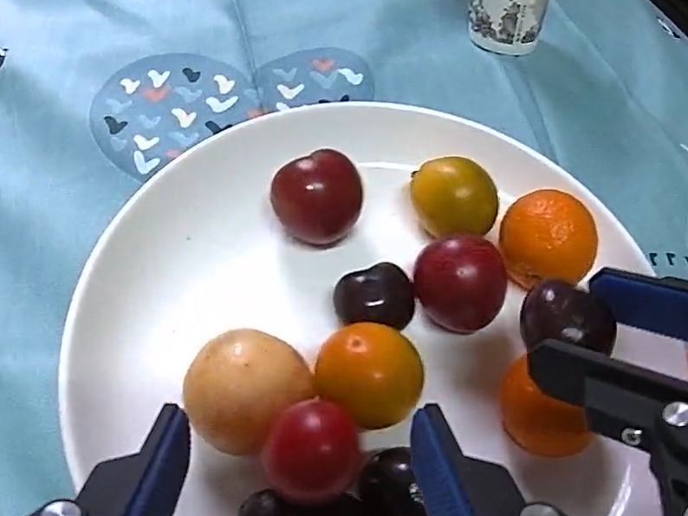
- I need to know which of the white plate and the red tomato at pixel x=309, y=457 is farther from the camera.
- the white plate
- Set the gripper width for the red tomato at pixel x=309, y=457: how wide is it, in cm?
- 3.0 centimeters
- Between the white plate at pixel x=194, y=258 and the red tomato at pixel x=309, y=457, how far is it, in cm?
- 10.6 centimeters
